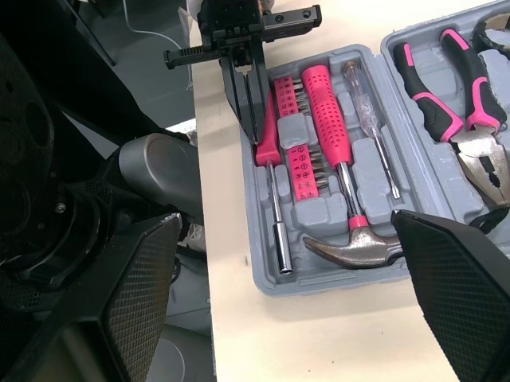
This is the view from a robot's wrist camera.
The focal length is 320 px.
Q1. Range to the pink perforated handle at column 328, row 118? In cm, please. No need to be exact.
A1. 24 centimetres

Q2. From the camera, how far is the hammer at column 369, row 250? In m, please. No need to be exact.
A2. 0.19 metres

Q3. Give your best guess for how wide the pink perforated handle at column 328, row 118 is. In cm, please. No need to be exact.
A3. 2 centimetres

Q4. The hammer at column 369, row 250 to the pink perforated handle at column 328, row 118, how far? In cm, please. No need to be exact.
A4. 10 centimetres

